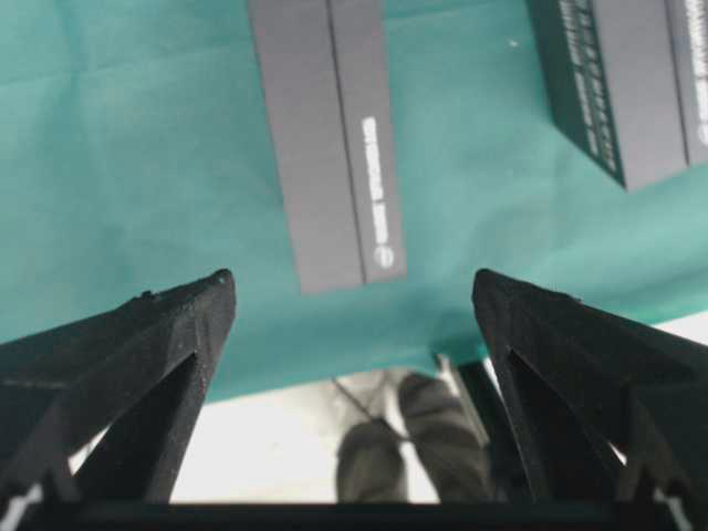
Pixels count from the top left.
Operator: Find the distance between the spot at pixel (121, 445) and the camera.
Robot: roughly 13.1 cm
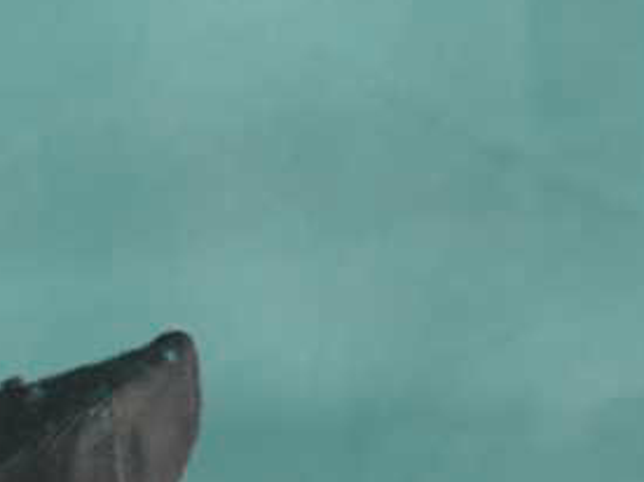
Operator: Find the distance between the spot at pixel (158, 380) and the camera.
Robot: roughly 15.5 cm
